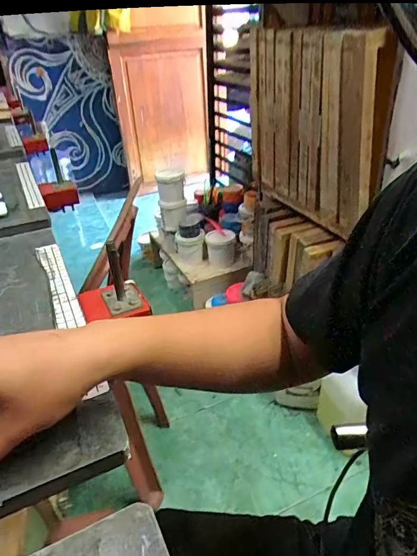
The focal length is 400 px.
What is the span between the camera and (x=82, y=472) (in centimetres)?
29.8

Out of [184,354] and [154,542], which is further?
[184,354]

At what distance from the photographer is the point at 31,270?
543mm

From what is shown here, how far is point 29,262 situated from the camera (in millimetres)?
562

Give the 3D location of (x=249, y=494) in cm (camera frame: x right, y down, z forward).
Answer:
(11.3, 59.3, 109.3)

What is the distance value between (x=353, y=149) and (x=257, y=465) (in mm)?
903

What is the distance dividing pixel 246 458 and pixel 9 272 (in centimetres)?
91.7

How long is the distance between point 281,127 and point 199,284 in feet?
2.245

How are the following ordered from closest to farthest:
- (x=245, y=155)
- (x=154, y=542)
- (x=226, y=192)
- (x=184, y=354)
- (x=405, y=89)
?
(x=154, y=542), (x=184, y=354), (x=405, y=89), (x=226, y=192), (x=245, y=155)

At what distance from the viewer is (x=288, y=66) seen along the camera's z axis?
3.572 ft

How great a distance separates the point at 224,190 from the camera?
1.870 m

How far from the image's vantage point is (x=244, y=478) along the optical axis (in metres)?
1.130

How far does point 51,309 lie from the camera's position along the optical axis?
466 millimetres

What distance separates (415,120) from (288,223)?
1.663 ft

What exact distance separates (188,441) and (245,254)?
78.9 cm

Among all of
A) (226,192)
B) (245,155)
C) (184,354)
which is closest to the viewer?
(184,354)

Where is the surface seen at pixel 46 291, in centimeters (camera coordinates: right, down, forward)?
(-19.9, 1.7, 49.1)

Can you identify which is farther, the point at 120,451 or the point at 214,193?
the point at 214,193

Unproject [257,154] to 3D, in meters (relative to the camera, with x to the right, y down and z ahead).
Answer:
(0.166, -0.416, 1.341)

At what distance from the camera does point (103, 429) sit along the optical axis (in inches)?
12.71

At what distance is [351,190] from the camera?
39.81 inches

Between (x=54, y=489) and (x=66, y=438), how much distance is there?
37mm

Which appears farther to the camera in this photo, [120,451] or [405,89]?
[405,89]
